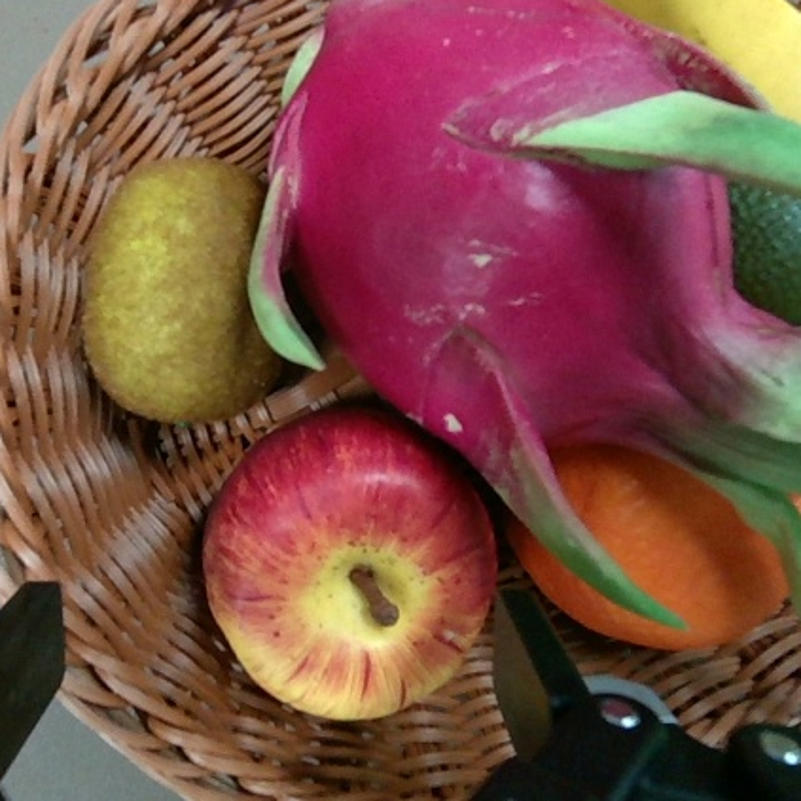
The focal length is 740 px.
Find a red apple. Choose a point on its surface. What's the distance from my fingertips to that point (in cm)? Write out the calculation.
Where the fingertips would meet: pixel (279, 632), depth ≈ 16.4 cm
Red apple: pixel (351, 550), depth ≈ 16.2 cm
Forward = object depth − fingertip depth = 16.2 − 16.4 = -0.2 cm
Right of the fingertips ≈ 1.6 cm
Down from the fingertips ≈ -1.9 cm
Distance = √(forward² + right² + down²) = √((-0.2)² + 1.6² + (-1.9)²) = 2.5 cm
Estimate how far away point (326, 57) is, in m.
0.163
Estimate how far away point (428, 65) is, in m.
0.144
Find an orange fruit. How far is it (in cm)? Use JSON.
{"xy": [671, 531], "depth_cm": 16.2}
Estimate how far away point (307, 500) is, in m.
0.160
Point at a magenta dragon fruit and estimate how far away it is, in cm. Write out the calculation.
Position in the image: (502, 165)
Edge pixels: (521, 516), (793, 124)
Size in the image = √((793 − 521)² + (516 − 124)²) = 477 px
Physical size ≈ 8.4 cm
Depth = focal length × physical size ÷ size in the image = 740 × 8.4 ÷ 477 = 13.0 cm
